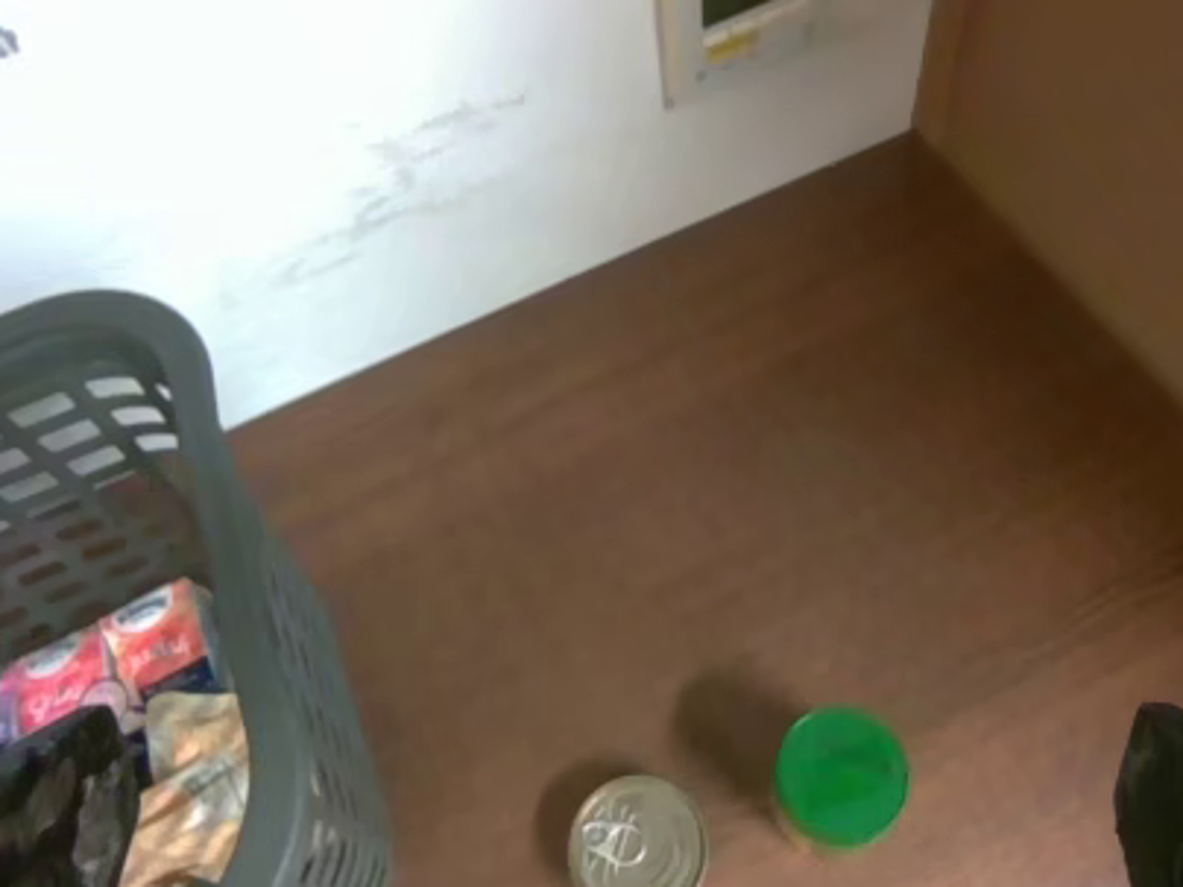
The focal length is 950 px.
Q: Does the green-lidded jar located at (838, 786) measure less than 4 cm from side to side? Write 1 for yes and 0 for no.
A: 0
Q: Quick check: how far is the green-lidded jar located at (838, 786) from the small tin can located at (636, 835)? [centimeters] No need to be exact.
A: about 12 cm
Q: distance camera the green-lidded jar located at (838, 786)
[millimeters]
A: about 475 mm
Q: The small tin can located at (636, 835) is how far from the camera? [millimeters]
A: about 518 mm
